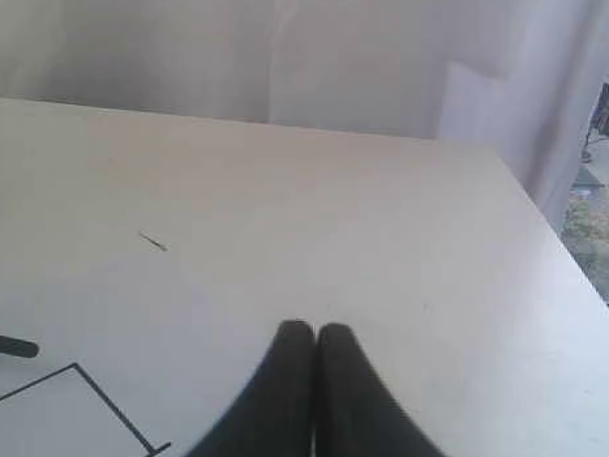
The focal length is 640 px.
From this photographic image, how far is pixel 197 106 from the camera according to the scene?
727 millimetres

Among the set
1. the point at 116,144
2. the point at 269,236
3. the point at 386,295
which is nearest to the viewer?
the point at 386,295

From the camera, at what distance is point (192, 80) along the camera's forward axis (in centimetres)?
71.1

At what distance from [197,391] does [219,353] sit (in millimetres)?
33

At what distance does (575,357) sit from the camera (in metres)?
0.418

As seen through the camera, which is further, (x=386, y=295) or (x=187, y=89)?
(x=187, y=89)

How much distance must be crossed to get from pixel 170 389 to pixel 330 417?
303 millimetres

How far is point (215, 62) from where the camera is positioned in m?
0.700

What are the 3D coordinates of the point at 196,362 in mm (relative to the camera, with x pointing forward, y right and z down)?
(386, -64, 79)

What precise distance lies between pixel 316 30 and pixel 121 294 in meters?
0.382

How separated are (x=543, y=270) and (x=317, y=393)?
44.7cm

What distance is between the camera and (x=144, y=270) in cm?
45.7

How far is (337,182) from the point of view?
603 millimetres

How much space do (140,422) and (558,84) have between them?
58.0 centimetres

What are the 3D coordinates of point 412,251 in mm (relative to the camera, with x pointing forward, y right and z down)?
(511, 86, 18)

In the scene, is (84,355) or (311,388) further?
(84,355)

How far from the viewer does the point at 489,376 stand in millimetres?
394

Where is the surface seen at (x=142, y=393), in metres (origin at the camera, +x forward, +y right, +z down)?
(0.363, -0.089, 0.090)

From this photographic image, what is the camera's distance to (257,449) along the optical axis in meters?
0.070

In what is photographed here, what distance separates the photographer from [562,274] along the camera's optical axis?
502mm

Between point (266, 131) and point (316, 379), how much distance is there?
1.994 ft

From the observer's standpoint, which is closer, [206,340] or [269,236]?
[206,340]

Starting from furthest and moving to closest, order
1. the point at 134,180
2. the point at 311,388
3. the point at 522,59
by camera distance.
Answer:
the point at 522,59
the point at 134,180
the point at 311,388
